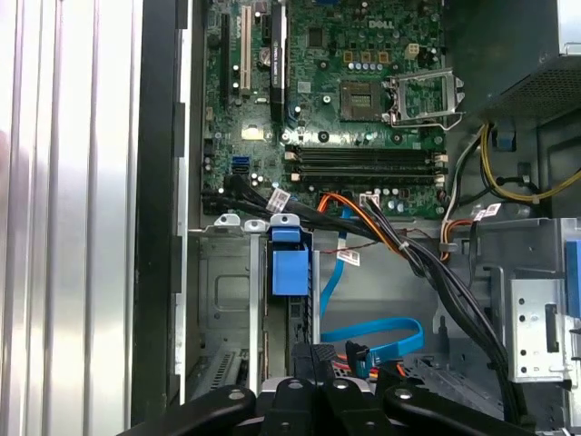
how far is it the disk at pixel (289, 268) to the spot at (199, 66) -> Roughly 22.8 centimetres in a straight line.
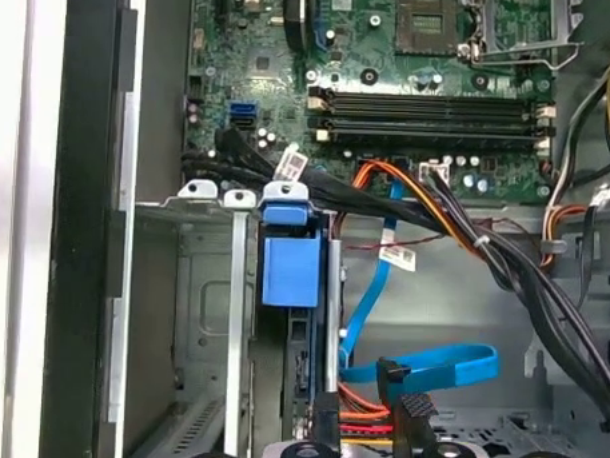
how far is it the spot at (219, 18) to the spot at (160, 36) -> Roughly 7.5 centimetres in a straight line.
